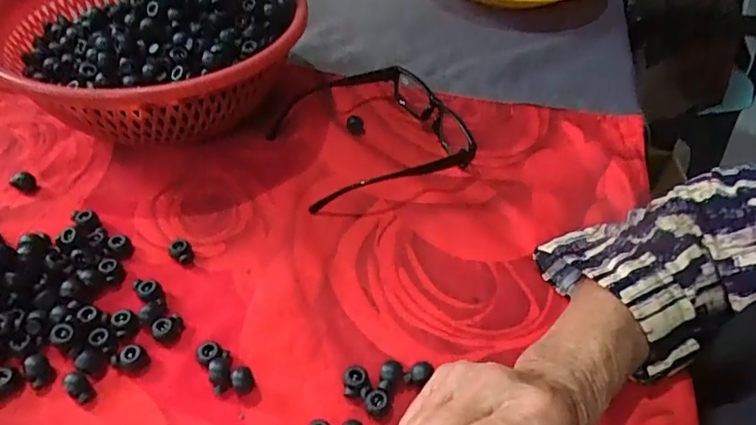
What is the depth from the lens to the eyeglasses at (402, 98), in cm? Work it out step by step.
Edges: (266, 139), (430, 89)
Physical span across the line of sight ~ 15.4 cm
Span in pixels = sqrt((430 - 266)**2 + (139 - 89)**2) = 171 px
Focal length ~ 520 px
Distance = focal length * physical span / span in pixels = 520 * 15.4 / 171 = 46.8 cm
